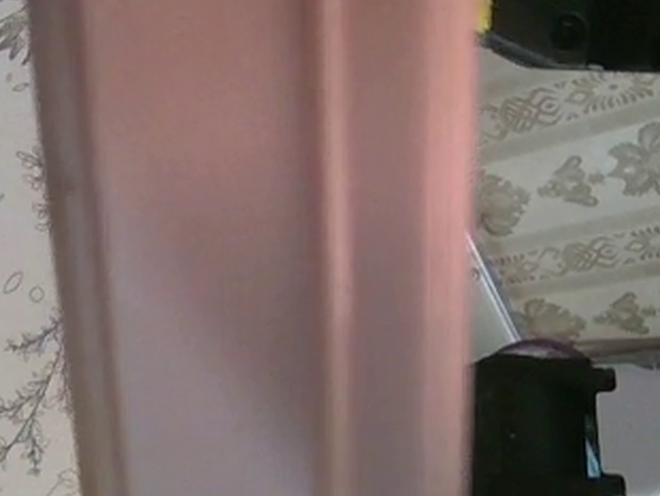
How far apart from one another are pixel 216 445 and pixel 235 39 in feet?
0.096

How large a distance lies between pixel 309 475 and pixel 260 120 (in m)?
0.027

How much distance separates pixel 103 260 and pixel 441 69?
0.026 m

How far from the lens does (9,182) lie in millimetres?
306

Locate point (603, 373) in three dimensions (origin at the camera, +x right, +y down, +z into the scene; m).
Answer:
(0.116, 0.053, 0.362)

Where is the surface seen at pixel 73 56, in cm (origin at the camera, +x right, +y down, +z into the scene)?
(-1.6, -1.2, 5.1)

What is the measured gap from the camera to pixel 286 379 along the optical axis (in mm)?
60

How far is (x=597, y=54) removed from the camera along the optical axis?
141mm

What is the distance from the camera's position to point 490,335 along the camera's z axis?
0.714 metres

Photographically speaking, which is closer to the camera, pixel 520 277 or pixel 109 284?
pixel 109 284

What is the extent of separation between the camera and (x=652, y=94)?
0.590 metres

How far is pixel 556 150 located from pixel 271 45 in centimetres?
61.4

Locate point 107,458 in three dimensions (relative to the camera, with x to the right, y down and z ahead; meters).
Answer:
(-0.016, 0.016, 0.060)

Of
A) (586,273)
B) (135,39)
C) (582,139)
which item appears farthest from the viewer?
(586,273)

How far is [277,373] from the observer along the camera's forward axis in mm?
60

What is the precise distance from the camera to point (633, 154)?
0.624m

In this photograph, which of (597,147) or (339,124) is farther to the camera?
(597,147)

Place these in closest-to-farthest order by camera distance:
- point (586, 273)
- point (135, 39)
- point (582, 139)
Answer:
point (135, 39), point (582, 139), point (586, 273)

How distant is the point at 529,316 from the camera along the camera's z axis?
2.463 ft

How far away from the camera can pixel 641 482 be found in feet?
1.099

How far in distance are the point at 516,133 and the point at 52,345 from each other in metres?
0.430
